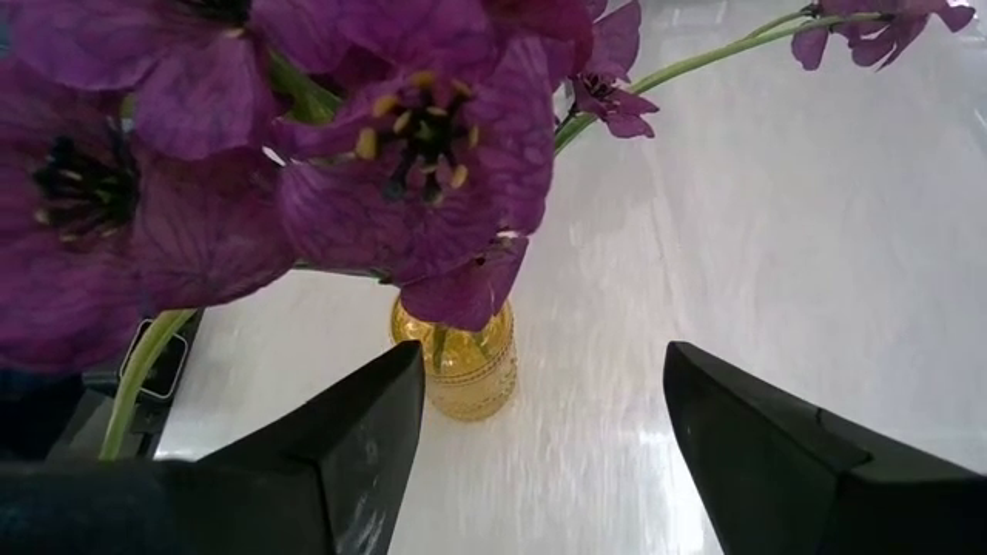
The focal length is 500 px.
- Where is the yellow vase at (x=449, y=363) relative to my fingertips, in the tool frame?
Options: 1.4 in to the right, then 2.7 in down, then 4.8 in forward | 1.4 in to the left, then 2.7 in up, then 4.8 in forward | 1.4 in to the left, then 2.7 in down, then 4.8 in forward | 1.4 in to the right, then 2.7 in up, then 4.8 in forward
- 1.4 in to the left, then 2.7 in down, then 4.8 in forward
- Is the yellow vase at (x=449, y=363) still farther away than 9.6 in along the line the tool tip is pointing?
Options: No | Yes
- No
